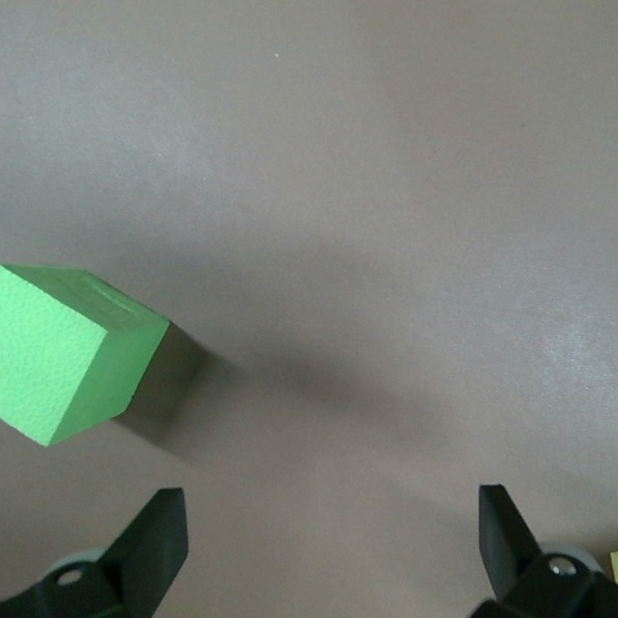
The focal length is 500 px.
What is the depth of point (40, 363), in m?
0.219
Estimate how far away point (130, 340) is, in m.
0.240
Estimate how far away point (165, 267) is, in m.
0.274
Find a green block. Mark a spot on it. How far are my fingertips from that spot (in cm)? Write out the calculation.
Where the fingertips would meet: at (333, 492), depth ≈ 16.4 cm
Green block: at (52, 350), depth ≈ 21.8 cm
Forward = object depth - fingertip depth = 21.8 - 16.4 = 5.4 cm
Right of the fingertips ≈ -12.8 cm
Down from the fingertips ≈ -4.2 cm
Distance = √(forward² + right² + down²) = √(5.4² + (-12.8)² + (-4.2)²) = 14.5 cm
